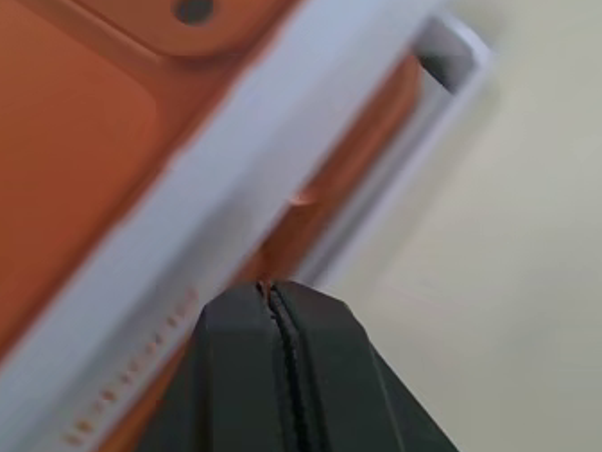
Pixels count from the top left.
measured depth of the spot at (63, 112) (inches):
3.7
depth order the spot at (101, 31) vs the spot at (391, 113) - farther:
spot at (391, 113)
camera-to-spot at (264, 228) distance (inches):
4.1
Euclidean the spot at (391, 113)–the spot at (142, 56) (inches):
1.9
